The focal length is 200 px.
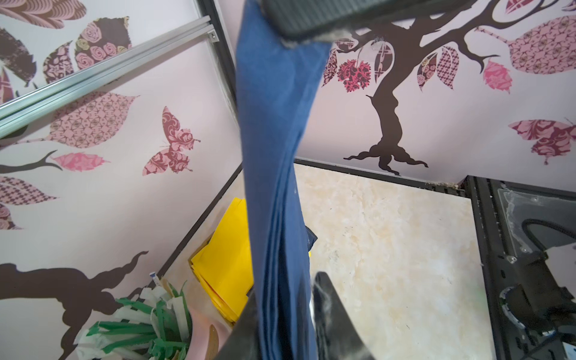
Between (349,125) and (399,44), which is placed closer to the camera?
(399,44)

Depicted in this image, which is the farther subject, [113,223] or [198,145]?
[198,145]

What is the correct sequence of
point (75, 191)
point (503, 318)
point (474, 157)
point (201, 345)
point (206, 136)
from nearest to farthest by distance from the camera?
point (201, 345), point (503, 318), point (75, 191), point (474, 157), point (206, 136)

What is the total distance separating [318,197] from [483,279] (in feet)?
1.302

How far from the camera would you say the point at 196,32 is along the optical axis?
1.712 ft

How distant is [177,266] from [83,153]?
32.6cm

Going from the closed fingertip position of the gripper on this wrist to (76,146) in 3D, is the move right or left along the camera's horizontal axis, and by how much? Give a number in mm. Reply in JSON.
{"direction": "left", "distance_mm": 415}

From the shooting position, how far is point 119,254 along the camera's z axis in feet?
1.588

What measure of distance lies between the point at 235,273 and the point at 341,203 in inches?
13.12

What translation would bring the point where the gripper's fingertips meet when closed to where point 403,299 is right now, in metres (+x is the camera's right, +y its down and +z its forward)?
(0.231, 0.195, 0.320)

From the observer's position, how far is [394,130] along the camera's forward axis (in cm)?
58.1

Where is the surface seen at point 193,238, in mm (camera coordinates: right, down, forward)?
(-291, 186, 595)

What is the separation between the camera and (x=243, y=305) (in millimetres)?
422

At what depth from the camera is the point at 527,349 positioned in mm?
332

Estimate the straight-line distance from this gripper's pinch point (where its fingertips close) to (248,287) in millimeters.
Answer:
408

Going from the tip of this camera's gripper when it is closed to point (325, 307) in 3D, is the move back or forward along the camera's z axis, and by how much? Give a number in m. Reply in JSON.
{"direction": "back", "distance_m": 0.022}

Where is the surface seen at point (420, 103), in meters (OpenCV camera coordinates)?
(0.324, -0.161, 0.506)

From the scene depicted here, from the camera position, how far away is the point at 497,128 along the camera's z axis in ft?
1.560

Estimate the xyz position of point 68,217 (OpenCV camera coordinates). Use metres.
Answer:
(-0.438, 0.084, 0.394)

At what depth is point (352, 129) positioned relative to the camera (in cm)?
63.5

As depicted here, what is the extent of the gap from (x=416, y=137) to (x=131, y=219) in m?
0.779

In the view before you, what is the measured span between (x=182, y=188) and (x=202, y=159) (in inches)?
4.38

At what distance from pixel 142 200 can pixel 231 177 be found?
1.008 ft

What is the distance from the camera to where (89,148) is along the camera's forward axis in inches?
15.94

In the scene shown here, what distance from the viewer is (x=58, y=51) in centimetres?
34.1

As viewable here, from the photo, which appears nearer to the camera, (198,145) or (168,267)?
(168,267)

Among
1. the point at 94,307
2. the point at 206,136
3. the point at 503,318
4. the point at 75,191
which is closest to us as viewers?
the point at 503,318
